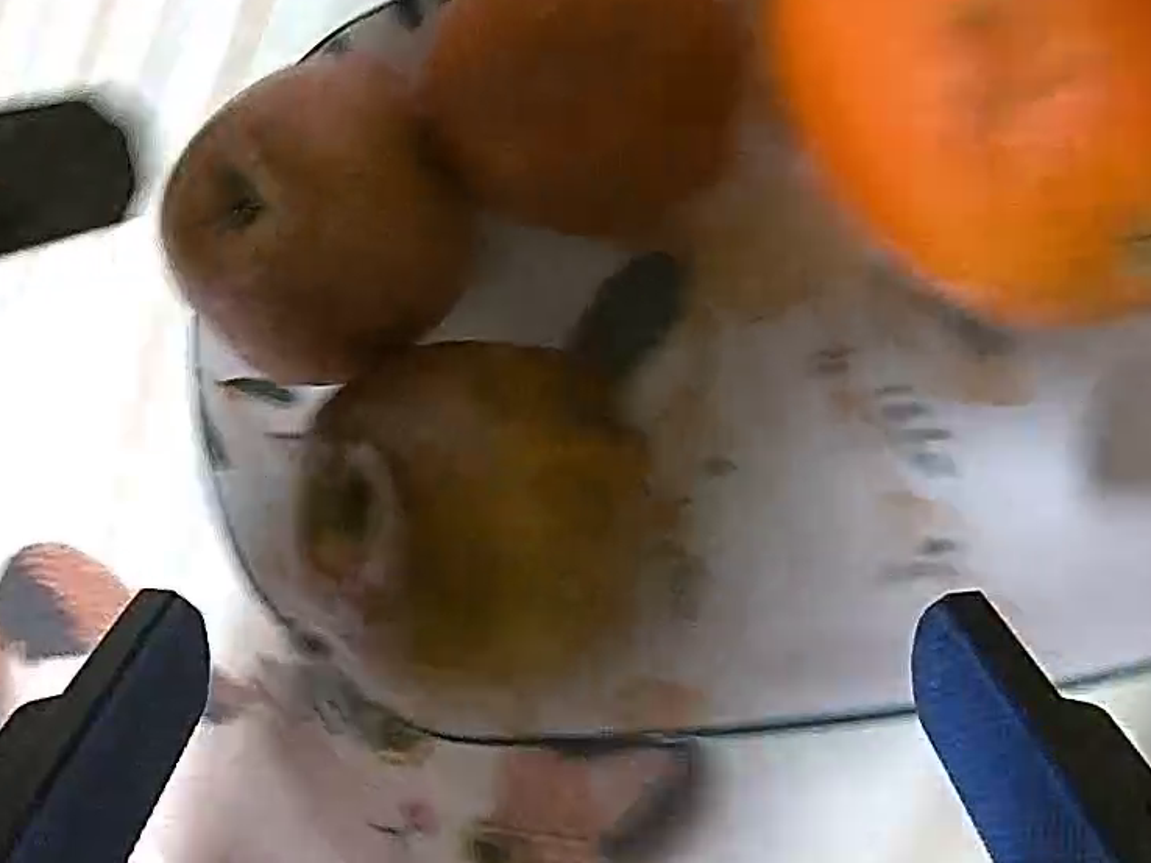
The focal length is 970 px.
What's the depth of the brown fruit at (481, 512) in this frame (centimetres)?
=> roughly 14.6 centimetres
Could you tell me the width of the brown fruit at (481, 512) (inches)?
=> roughly 2.3 inches
